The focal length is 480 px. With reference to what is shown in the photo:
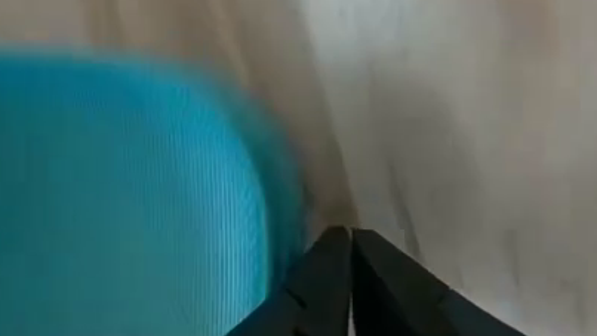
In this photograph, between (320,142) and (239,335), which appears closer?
(239,335)

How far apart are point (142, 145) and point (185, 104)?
16mm

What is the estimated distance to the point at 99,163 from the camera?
12.6 centimetres

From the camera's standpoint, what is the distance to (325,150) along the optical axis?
11.7 centimetres

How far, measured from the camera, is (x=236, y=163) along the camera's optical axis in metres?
0.12

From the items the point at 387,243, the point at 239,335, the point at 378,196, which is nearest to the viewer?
the point at 239,335

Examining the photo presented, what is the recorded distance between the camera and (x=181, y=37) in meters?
0.12

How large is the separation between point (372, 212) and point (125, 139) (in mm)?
65

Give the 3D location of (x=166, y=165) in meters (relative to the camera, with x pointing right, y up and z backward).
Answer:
(-0.033, 0.001, -0.123)

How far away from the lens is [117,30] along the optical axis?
0.12 metres

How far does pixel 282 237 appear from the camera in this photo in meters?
0.12

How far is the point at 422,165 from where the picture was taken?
114 millimetres

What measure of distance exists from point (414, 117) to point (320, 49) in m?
0.03

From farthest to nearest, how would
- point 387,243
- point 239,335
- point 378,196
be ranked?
point 378,196, point 387,243, point 239,335

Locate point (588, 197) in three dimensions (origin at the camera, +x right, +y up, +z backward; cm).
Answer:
(6.8, -0.7, -10.9)

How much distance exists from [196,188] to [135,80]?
3.1 cm

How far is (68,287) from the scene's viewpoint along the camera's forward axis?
0.427ft

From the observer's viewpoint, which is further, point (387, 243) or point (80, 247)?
point (80, 247)

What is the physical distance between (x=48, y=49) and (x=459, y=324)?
0.12 meters

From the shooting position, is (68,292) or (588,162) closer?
(588,162)

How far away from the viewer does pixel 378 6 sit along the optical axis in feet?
0.37

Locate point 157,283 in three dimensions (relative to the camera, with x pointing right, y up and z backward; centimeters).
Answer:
(-3.7, -3.0, -12.6)

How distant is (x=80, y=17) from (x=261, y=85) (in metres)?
0.05
